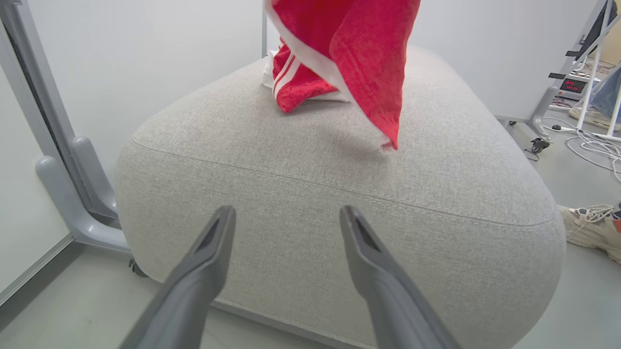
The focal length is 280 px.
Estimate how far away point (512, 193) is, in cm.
26.7
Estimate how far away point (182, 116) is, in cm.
36.4
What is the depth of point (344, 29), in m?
0.23
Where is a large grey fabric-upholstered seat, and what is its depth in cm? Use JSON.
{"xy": [451, 196], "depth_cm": 26.4}
